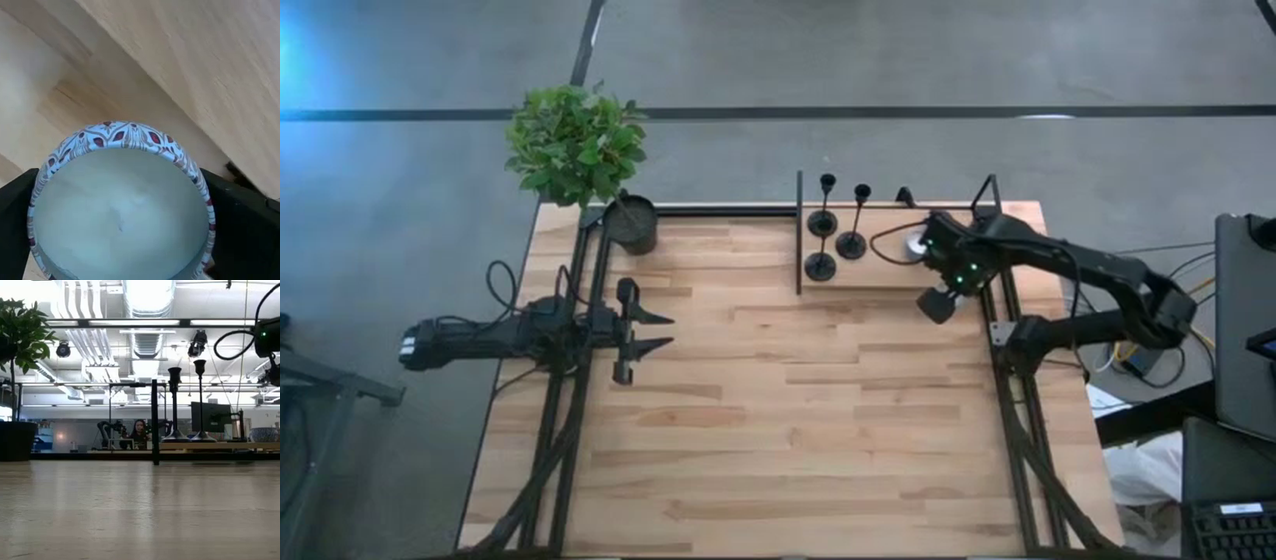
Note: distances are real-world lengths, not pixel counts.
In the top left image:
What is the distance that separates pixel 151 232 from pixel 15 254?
0.155 feet

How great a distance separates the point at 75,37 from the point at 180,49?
0.245 feet

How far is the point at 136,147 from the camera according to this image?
0.241 feet

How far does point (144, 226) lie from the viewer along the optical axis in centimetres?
9.4

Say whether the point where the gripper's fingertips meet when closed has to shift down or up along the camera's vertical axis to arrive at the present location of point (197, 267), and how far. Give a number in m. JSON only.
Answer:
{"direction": "down", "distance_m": 0.025}

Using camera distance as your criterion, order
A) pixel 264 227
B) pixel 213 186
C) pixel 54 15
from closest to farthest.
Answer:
pixel 264 227 → pixel 213 186 → pixel 54 15

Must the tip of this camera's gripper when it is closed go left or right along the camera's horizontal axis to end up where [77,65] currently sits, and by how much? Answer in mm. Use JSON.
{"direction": "left", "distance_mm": 35}

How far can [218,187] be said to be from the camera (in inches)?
3.53

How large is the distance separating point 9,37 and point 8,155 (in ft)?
0.285

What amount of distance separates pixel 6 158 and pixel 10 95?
5.1cm

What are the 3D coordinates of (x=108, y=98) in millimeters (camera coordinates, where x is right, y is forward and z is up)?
(-24, 188, 31)

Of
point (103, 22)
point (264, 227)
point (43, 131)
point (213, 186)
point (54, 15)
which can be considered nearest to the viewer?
point (264, 227)

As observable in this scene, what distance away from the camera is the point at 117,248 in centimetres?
9.5

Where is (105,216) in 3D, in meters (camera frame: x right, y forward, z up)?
(-0.013, 0.090, -0.028)

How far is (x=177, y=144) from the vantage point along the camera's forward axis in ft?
0.272

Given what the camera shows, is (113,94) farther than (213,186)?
Yes

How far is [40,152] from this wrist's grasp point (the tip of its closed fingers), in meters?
0.106

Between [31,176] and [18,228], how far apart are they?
2.1 centimetres

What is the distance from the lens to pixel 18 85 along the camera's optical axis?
6.65 inches

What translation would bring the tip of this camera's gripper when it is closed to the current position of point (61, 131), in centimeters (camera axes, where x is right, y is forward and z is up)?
(-5.2, 7.8, 2.4)

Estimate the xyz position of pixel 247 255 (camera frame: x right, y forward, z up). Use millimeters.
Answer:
(30, 77, -32)

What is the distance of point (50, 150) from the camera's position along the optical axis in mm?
191

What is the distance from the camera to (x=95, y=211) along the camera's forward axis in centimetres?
8.9

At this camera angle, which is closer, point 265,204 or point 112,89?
point 265,204

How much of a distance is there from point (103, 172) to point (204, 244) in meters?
0.043

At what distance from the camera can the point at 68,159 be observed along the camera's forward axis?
0.072m

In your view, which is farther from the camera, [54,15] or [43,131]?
[43,131]
